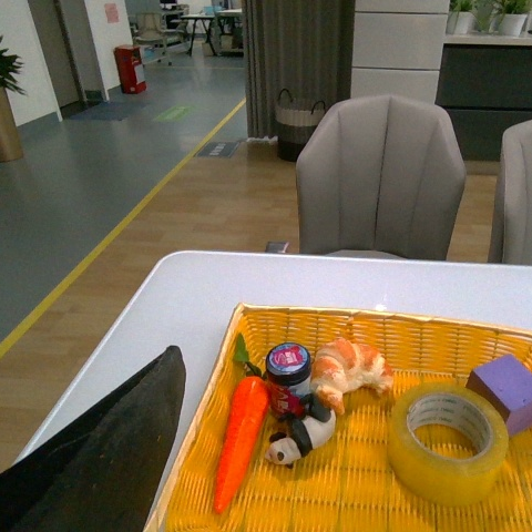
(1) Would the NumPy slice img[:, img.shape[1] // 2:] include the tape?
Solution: Yes
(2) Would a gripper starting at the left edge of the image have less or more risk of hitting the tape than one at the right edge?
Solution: Less
